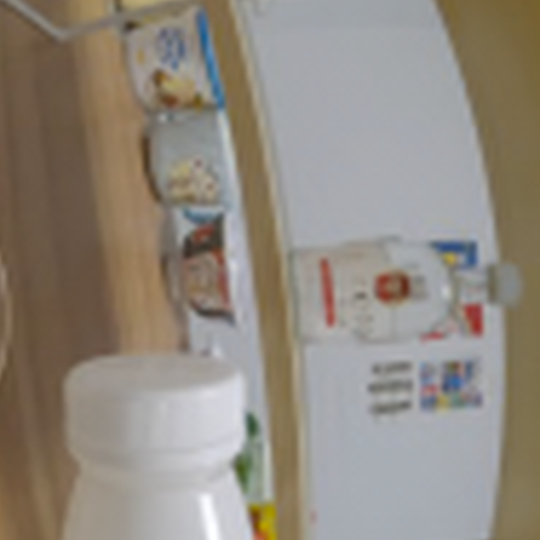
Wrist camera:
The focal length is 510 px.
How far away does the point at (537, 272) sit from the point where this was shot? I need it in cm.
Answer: I'd say 28.9 cm.
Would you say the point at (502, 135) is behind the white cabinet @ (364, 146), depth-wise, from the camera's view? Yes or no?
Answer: No
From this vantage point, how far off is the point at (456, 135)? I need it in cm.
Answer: About 199.7 cm from the camera.
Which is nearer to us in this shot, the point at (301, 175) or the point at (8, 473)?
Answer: the point at (8, 473)
